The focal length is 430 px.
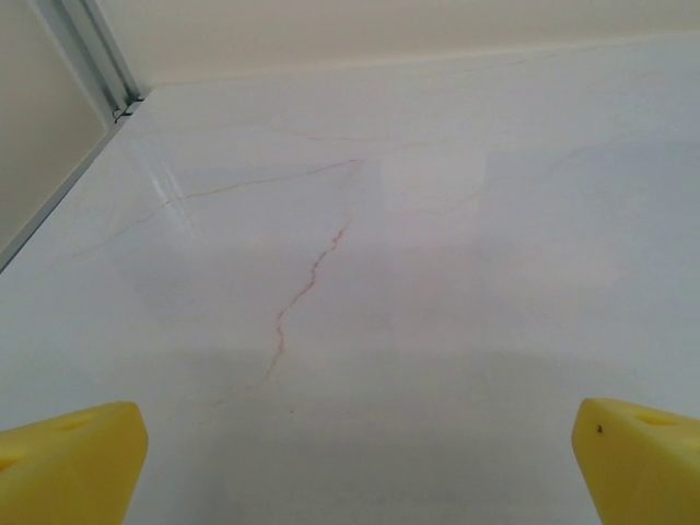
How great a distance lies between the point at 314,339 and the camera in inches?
7.89

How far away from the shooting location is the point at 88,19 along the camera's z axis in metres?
0.409

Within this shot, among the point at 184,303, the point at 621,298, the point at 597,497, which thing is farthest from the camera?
the point at 184,303

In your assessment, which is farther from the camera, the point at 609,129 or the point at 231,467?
the point at 609,129

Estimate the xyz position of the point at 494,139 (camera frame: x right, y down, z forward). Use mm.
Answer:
(98, -83, 291)

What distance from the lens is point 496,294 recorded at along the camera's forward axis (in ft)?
0.668

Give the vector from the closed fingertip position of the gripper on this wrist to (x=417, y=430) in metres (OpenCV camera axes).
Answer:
(0.024, 0.030, 0.072)

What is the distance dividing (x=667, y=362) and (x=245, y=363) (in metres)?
0.177

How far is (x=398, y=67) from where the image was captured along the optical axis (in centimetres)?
39.0

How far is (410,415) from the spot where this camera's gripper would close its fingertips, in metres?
0.083

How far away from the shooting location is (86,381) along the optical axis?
0.202 meters

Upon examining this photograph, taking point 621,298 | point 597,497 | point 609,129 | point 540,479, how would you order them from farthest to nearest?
point 609,129, point 621,298, point 540,479, point 597,497

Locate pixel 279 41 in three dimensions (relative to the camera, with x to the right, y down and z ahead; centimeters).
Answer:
(-7.0, -21.7, 41.9)

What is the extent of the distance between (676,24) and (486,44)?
15.8 cm

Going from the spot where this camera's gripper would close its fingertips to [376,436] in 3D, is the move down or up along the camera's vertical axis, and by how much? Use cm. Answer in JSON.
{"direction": "down", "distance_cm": 3.3}

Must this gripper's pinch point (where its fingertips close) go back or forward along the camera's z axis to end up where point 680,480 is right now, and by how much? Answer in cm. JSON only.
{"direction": "back", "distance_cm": 2.9}

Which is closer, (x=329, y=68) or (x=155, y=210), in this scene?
(x=155, y=210)

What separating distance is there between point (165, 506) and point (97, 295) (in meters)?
0.131

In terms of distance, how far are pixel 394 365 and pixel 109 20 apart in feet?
1.473

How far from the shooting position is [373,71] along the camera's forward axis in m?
0.391

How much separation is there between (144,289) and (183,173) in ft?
0.364

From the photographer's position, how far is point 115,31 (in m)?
0.428

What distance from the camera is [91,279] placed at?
0.250m

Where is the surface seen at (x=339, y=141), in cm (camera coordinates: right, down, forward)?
(-0.8, -8.8, 31.6)

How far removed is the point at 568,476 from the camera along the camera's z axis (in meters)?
0.147

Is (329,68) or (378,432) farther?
(329,68)
